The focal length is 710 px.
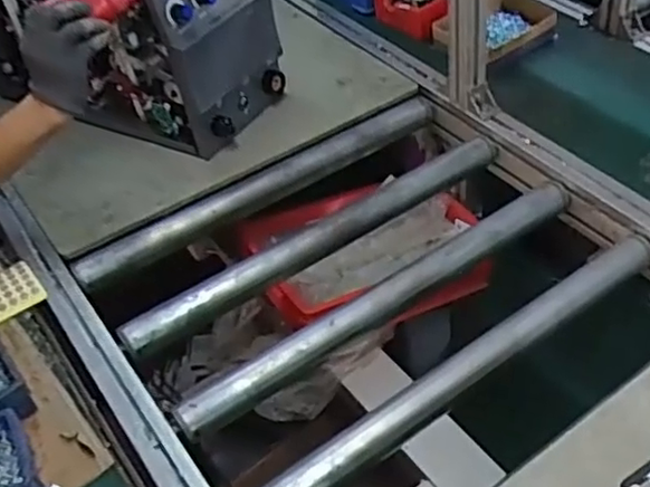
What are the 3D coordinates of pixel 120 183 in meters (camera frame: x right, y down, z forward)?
(-0.295, -0.084, 1.107)

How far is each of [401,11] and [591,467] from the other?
3.087ft

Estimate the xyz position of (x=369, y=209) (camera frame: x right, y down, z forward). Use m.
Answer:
(0.066, -0.047, 1.016)

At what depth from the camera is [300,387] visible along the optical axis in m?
1.113

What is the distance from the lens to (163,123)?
46.45 inches

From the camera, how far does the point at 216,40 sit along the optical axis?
3.540 feet

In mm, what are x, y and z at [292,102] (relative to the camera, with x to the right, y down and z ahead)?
(-50, -237, 1248)

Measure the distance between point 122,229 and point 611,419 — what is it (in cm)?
70.0

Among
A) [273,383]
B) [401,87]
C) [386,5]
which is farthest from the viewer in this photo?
[386,5]

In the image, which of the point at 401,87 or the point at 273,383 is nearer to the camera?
the point at 273,383

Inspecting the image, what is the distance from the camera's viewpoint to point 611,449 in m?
0.647

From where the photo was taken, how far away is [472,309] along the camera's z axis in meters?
1.568

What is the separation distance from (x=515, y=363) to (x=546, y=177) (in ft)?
1.646

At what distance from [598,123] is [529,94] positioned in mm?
131

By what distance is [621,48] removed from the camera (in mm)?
1223

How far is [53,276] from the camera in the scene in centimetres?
99.7

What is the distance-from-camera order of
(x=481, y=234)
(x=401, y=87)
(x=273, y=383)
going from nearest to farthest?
(x=273, y=383) < (x=481, y=234) < (x=401, y=87)

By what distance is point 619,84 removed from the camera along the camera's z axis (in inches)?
44.63

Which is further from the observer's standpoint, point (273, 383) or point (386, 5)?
point (386, 5)

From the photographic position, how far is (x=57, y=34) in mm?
997

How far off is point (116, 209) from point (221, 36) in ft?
0.960

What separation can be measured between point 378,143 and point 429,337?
529 mm
